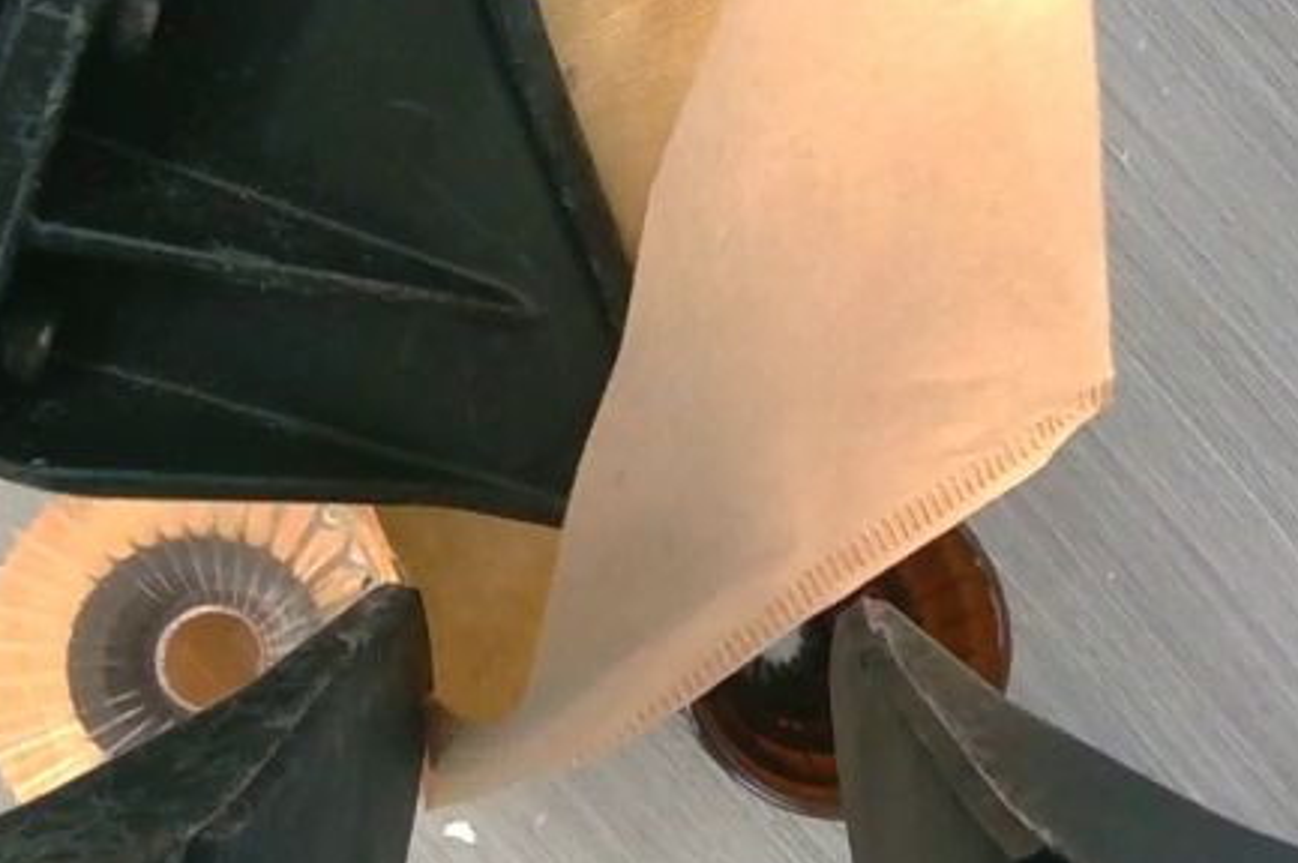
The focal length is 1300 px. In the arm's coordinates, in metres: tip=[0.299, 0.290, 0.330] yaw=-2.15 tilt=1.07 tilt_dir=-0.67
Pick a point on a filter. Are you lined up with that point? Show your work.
Filter: at (100, 612)
Going straight down, the gripper lands at: (626, 619)
Offset right in the image ≈ -0.099 m
Offset up in the image ≈ 0.012 m
Image right, in the arm's axes = (cos(yaw), sin(yaw)) = (cos(-2.15), sin(-2.15)) = (-0.547, -0.837)
Image up, in the arm's axes = (-sin(yaw), cos(yaw)) = (0.837, -0.547)
Move = offset right × image right + offset up × image up = -0.099 × (-0.547, -0.837) + 0.012 × (0.837, -0.547) = (0.064, 0.076) m
Target = tip + move = (0.299, 0.290) + (0.064, 0.076) = (0.363, 0.366) m
Length of the move = √(0.064² + 0.076²) = 0.099 m
Lined up (within 0.02 m)? 0.099 ≥ 0.02, so no
